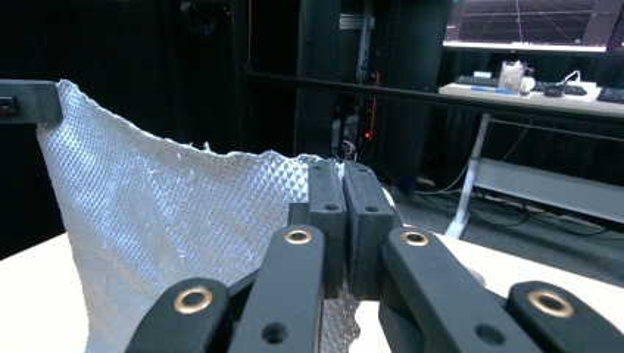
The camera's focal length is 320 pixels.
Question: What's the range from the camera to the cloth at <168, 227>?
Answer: About 17 cm.

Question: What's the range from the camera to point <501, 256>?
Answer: About 45 cm.

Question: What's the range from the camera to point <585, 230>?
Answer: About 162 cm.

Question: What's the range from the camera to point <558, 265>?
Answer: About 138 cm.

